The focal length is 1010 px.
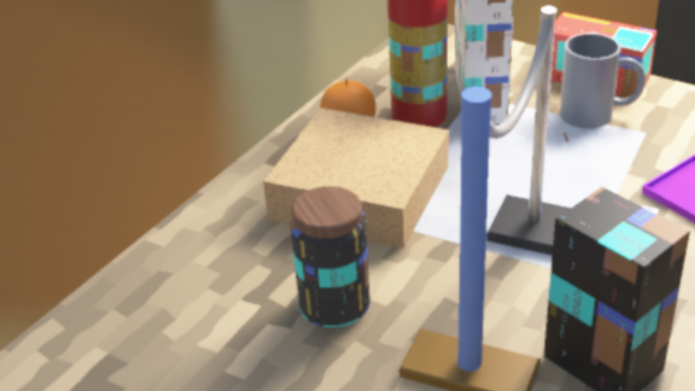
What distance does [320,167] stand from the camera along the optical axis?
1185 mm

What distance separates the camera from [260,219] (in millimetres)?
1204

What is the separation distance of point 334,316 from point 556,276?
23.6 cm

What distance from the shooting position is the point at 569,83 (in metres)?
1.298

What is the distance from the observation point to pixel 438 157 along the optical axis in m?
1.211

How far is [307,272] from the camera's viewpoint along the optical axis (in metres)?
1.008

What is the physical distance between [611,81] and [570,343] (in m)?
0.456

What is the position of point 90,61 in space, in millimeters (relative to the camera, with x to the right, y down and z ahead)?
(-711, -370, 2859)

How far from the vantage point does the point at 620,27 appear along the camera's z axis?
4.525 feet

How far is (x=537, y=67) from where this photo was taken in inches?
38.70

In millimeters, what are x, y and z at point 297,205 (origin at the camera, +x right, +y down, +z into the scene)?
(-48, 10, 999)

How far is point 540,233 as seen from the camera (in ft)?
3.704

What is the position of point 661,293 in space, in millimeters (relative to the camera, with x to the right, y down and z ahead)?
(278, 87, 885)

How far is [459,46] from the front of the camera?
1360 mm
